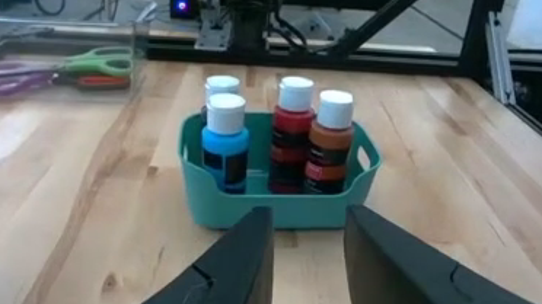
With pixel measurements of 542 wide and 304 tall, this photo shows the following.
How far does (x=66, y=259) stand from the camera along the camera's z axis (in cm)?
32.5

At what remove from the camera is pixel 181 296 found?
2.55 inches

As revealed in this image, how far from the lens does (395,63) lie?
748 millimetres

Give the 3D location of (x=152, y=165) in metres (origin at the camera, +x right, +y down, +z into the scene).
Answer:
(-0.112, 0.012, 0.445)

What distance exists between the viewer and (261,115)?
1.384 feet

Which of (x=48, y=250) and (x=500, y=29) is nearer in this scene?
(x=48, y=250)

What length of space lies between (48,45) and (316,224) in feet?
1.229

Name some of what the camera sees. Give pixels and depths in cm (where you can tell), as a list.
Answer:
- scissors (59, 70): 54.6 cm
- clear bin (29, 16)

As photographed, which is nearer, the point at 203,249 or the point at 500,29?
the point at 203,249

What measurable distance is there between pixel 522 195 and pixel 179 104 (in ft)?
1.268

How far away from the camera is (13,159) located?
0.438m

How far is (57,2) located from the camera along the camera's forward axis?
63.4 centimetres

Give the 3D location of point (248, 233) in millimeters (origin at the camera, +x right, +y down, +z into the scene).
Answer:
(-4, 15, 89)

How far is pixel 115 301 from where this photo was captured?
11.63 inches

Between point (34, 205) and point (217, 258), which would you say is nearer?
point (217, 258)

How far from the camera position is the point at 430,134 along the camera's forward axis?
0.552 metres

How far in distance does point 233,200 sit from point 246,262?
0.882ft

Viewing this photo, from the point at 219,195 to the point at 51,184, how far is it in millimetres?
165
